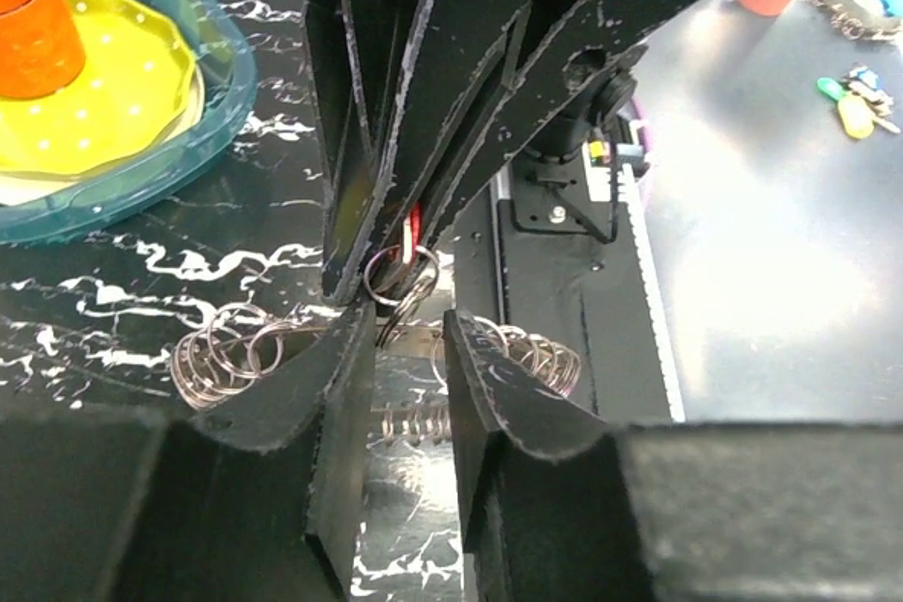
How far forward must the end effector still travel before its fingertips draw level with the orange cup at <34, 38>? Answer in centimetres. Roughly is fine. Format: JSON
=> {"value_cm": 31}
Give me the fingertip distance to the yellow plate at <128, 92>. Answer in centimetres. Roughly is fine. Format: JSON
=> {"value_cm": 44}
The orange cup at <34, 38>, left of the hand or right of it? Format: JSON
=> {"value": "left"}
